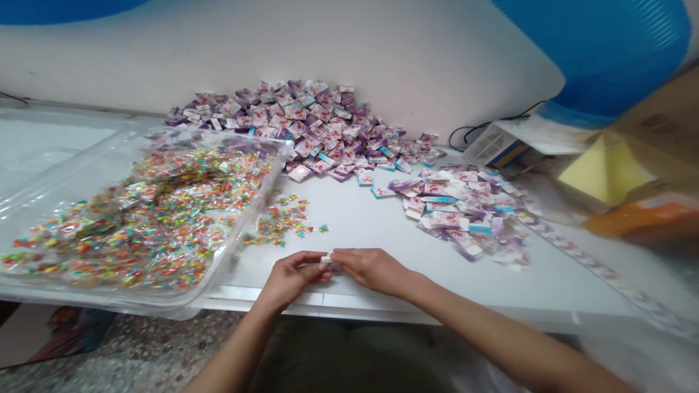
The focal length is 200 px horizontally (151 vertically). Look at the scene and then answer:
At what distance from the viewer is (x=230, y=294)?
329 mm

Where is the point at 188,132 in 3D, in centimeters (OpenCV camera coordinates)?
(-46.8, -24.4, 54.0)

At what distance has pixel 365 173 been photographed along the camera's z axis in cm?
57.8

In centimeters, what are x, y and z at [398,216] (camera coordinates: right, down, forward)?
(12.2, 6.7, 51.5)

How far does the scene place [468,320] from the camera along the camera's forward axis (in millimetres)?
265

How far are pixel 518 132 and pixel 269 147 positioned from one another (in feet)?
2.321

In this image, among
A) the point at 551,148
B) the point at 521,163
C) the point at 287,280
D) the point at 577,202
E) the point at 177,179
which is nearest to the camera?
the point at 287,280

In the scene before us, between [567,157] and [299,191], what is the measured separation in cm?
86.2

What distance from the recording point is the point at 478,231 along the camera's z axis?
1.505 feet

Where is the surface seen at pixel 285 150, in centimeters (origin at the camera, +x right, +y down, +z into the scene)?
(-17.5, -16.7, 52.9)

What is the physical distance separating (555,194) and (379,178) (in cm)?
58.0

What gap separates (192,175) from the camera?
43.0 centimetres

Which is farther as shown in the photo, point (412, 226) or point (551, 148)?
point (551, 148)

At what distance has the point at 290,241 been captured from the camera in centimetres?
42.0

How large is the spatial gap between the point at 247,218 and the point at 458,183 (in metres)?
0.538

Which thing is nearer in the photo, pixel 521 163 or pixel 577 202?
pixel 577 202

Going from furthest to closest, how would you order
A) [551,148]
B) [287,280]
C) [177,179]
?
[551,148]
[177,179]
[287,280]

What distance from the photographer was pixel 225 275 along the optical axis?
13.56 inches

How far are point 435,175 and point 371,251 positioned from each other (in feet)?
1.330

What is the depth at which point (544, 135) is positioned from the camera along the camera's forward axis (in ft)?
1.831

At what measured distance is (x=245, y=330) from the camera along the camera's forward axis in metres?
0.237

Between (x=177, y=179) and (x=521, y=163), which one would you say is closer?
(x=177, y=179)

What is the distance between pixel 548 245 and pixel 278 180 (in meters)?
0.717
